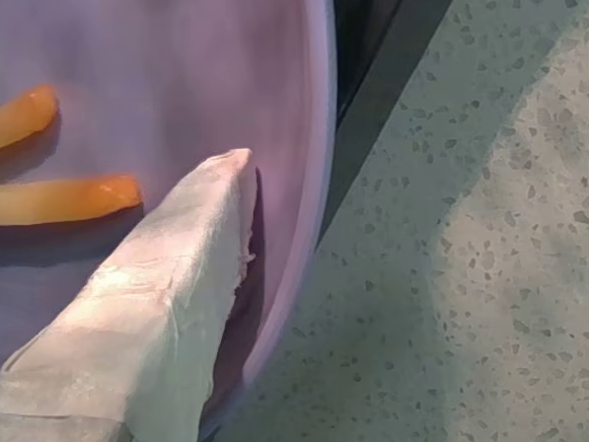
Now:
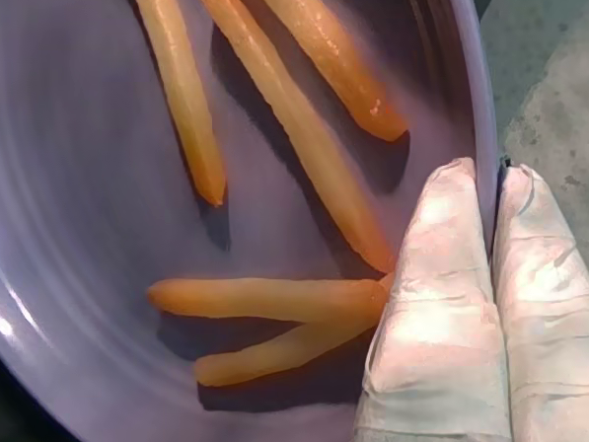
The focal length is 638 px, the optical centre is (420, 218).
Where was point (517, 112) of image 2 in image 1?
[505, 124]
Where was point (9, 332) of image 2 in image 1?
out of view
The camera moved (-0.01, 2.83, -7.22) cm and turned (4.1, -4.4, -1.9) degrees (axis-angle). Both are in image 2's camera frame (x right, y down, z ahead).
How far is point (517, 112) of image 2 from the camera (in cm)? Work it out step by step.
Same point in image 1: (505, 124)
Lens distortion: small
Without the rotation = (505, 124) rotated by (-4.1, 4.4, 1.9) degrees = (557, 173)
Disparity in y = 173 - 112 = 61 px
Pixels from centre = 173 - 218 = -45 px
Depth = (focal length × move down - pixels from centre × move ahead) / disparity = (638 × 2.83 - (-45) × (-7.22)) / 61 = (1805.54 - 324.9) / 61 = 1480.64 / 61 = 24.3 cm
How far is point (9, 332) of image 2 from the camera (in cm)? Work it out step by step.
Same point in image 1: out of view, so can't triangulate
Depth by eye ≈ 18.4 cm
